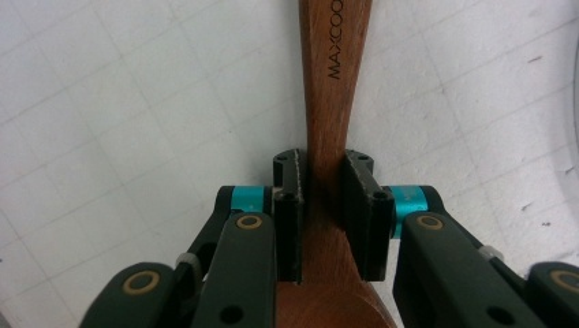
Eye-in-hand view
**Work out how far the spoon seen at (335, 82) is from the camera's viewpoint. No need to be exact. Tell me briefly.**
Somewhere near 8 centimeters.

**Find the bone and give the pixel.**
I can't find the bone in this picture.

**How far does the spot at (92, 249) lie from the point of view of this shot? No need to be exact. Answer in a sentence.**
I'd say 12 centimeters.

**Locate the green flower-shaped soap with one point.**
I don't see a green flower-shaped soap.

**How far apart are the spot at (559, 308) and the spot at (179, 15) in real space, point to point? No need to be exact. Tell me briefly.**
Close to 12 centimeters.

